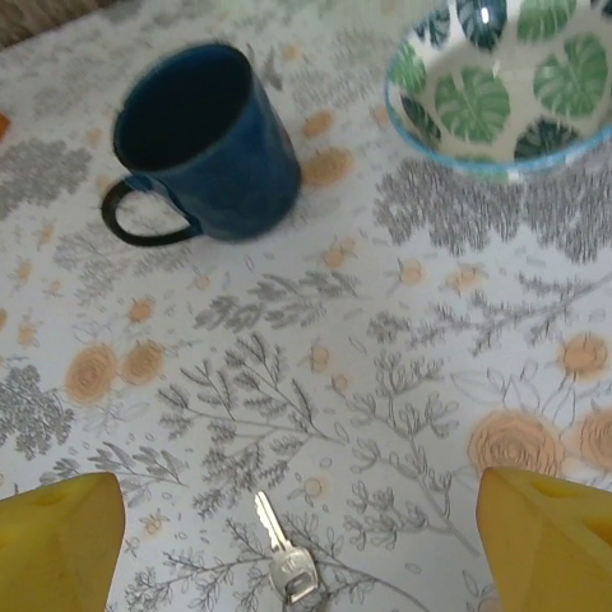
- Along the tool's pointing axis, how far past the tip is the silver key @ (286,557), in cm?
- 9.7 centimetres ahead.
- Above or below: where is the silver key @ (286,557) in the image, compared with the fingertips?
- The silver key @ (286,557) appears below the fingertips in the image.
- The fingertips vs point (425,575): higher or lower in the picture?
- In the picture, the fingertips appear higher than point (425,575).
